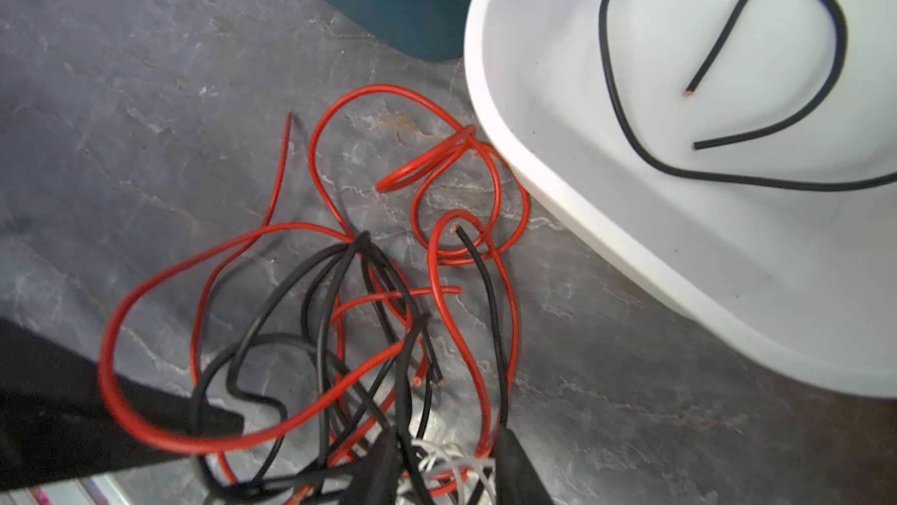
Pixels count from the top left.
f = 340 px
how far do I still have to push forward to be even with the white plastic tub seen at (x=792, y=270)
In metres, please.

That'd be 0.055 metres.

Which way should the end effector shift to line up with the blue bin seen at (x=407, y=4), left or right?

My answer: left.

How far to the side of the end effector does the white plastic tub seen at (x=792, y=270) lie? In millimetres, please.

My estimate is 141 millimetres right.

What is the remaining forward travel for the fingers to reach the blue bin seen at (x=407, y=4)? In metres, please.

Looks like 0.092 metres.

